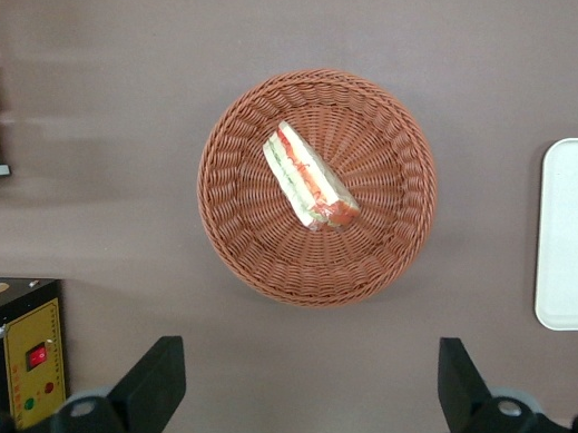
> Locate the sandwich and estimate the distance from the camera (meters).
column 309, row 180, 0.476 m
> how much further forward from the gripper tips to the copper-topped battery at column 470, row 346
I'd need a view that shows the copper-topped battery, and this one doesn't.
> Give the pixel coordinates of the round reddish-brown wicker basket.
column 244, row 244
